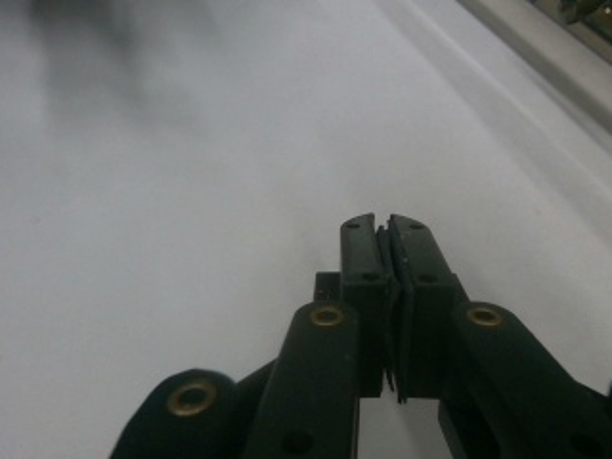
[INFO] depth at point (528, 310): 12 centimetres
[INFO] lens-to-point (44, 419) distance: 12 centimetres
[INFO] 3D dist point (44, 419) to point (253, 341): 6 centimetres
